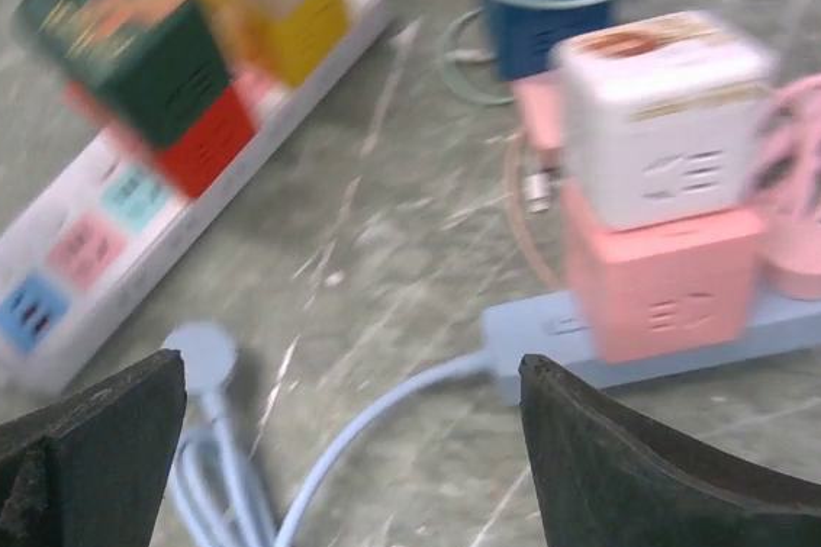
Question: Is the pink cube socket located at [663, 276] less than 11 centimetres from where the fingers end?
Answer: no

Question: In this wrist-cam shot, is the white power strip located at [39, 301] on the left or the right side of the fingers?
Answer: left

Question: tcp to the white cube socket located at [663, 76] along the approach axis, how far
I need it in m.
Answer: 0.100 metres

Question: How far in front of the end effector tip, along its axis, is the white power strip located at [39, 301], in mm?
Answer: 124 millimetres

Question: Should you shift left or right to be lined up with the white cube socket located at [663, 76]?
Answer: right

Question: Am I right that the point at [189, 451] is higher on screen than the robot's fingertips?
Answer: no

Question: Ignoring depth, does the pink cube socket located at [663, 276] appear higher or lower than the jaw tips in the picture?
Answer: higher

